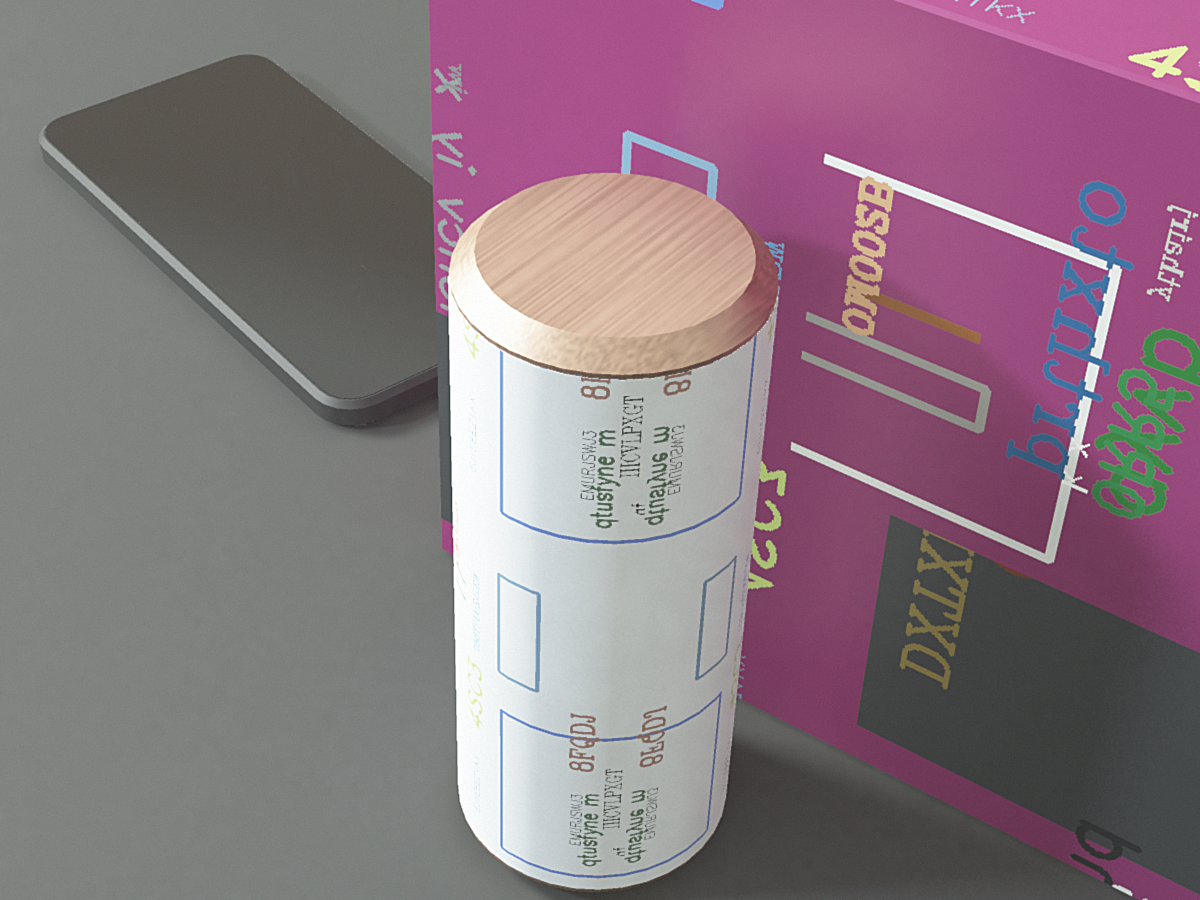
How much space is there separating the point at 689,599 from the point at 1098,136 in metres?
0.101

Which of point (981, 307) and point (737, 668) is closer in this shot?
point (981, 307)

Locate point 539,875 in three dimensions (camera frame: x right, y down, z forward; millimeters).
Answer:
(-11, 81, 408)

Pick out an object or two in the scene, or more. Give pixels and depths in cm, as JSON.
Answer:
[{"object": "phone", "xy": [272, 226], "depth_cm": 56.3}]

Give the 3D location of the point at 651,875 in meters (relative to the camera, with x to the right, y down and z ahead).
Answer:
(0.010, 0.081, 0.409)

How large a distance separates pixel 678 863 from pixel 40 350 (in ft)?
0.730

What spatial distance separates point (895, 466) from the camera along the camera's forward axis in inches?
15.33

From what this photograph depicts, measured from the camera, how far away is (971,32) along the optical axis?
1.084 feet

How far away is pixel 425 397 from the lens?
0.522 meters

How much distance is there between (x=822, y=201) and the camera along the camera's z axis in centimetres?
36.6

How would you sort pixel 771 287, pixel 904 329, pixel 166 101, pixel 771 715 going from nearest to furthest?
1. pixel 771 287
2. pixel 904 329
3. pixel 771 715
4. pixel 166 101

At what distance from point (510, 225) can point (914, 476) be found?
92 millimetres

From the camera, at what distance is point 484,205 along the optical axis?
414 millimetres

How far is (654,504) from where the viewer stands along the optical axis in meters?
0.344

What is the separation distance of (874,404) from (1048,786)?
3.39 inches

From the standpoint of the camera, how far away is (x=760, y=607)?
1.416ft

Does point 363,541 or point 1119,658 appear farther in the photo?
point 363,541

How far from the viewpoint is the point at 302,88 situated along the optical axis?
61.5 cm
